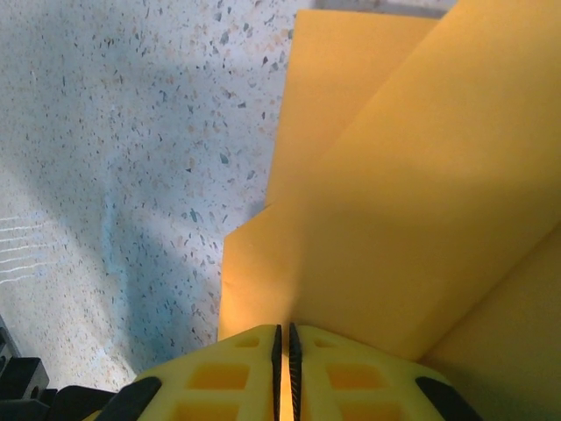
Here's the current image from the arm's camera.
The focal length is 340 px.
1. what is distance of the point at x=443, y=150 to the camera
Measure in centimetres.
6 centimetres.
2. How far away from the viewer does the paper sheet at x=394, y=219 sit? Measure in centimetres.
7 centimetres.
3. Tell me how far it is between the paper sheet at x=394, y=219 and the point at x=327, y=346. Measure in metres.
0.03 metres.
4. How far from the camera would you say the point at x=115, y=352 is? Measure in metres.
0.19 metres.
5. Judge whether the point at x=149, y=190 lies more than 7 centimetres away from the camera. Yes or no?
Yes.
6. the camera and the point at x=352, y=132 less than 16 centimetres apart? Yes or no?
Yes.
